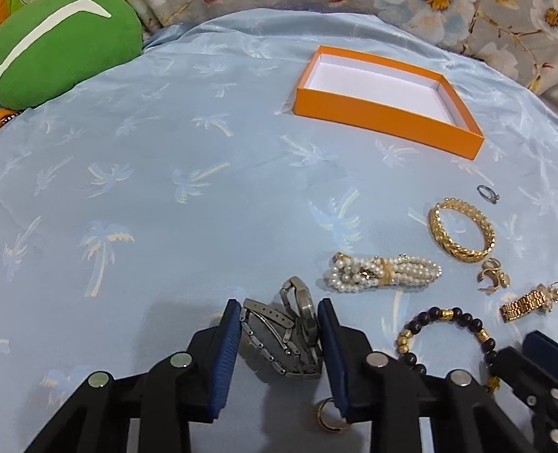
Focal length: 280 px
Q: Tell me the distance from the viewpoint to pixel (476, 301). Give it in centimetres. Roughly is fine. Just the number.
A: 14
Q: From where the camera is, is pixel (437, 59) the more distant one compared to pixel (223, 432)? True or false?
A: true
Q: What depth would a depth sensor at the camera report for pixel (156, 200), in centimetres? Roughly is fine. Just the number.
A: 19
Q: Tell me if pixel (342, 135) is nearer to the camera than 42 cm. True or false?
A: true
Q: Between pixel (223, 432) and pixel (342, 135), what's the distance, in centimetres? Roughly is fine. Just the number.
A: 25
